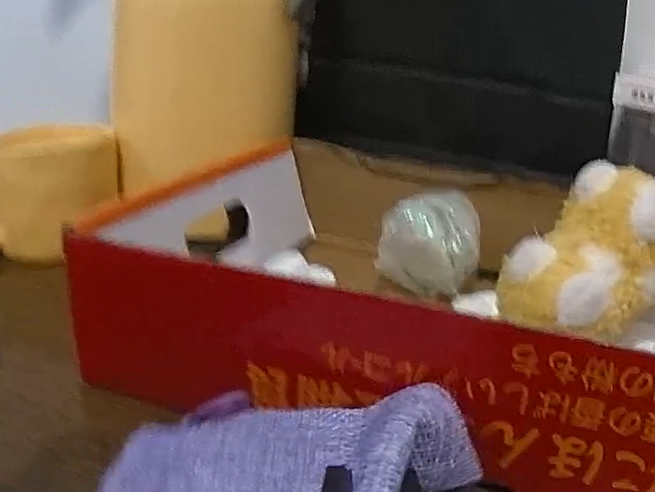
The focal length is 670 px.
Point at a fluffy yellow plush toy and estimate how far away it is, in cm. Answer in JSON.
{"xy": [614, 256], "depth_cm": 25.2}
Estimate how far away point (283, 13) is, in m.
0.414
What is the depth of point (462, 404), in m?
0.215
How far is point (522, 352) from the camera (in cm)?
20.0
